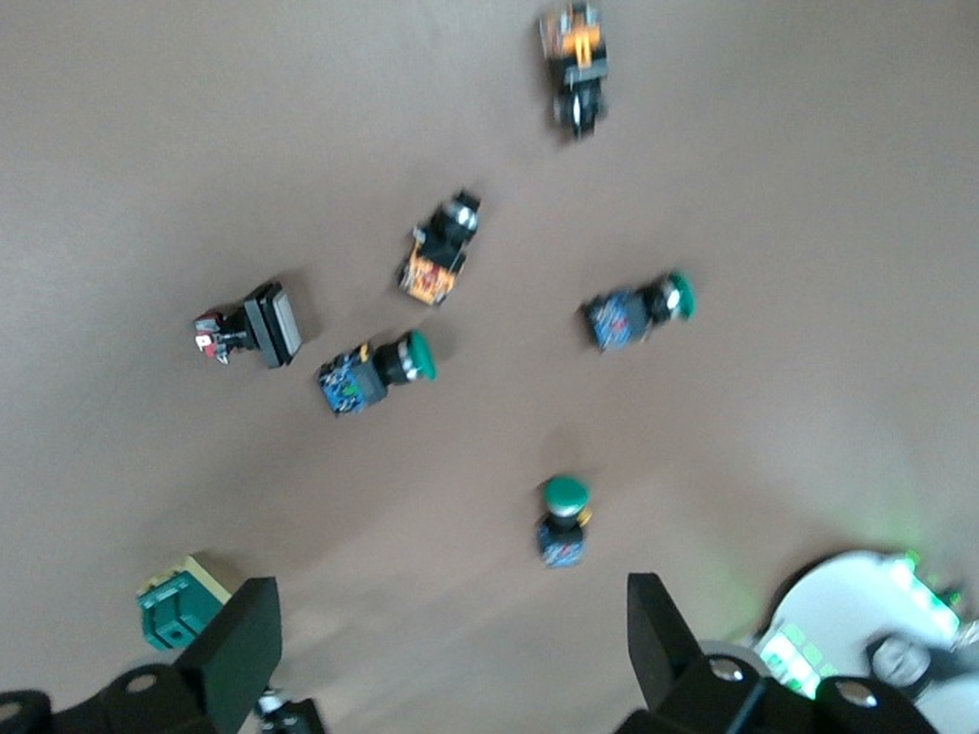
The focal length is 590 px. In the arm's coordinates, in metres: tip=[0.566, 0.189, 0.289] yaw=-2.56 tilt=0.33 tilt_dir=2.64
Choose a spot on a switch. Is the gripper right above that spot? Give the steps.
Switch: pixel (178, 604)
Where the gripper would land: (408, 295)
Offset right in the picture: about -0.186 m
Offset up in the picture: about -0.214 m
Picture right, in the arm's axes = (cos(yaw), sin(yaw)) = (cos(-2.56), sin(-2.56)) = (-0.836, -0.549)
Picture up, in the arm's axes = (-sin(yaw), cos(yaw)) = (0.549, -0.836)
Move = offset right * picture right + offset up * picture up = -0.186 * (-0.836, -0.549) + (-0.214) * (0.549, -0.836) = (0.038, 0.281) m
Target = tip + move = (0.566, 0.189) + (0.038, 0.281) = (0.604, 0.470) m
Length of the move = sqrt(0.038^2 + 0.281^2) = 0.284 m
Lined up (within 0.02 m)? 0.284 >= 0.02, so no
